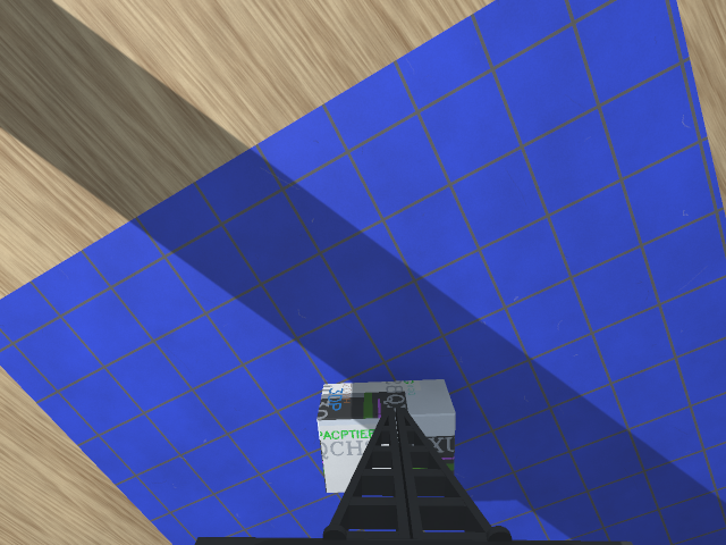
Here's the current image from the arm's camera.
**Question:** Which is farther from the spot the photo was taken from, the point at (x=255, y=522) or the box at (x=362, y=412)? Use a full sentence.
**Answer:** Checking the point at (x=255, y=522) against the box at (x=362, y=412), the farther from the camera turns out to be the point at (x=255, y=522).

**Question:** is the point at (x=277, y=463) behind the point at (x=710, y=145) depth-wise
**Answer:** yes

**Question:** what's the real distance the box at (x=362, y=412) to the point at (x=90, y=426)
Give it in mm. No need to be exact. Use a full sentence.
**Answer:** The distance separating the box at (x=362, y=412) and the point at (x=90, y=426) is roughly 191 millimetres.

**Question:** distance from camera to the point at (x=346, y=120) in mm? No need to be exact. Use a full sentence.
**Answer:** From the viewpoint of this photo, the point at (x=346, y=120) is 176 millimetres away.

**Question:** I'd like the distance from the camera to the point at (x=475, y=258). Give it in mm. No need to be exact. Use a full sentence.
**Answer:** From the look of it, the point at (x=475, y=258) is 197 millimetres from the camera.

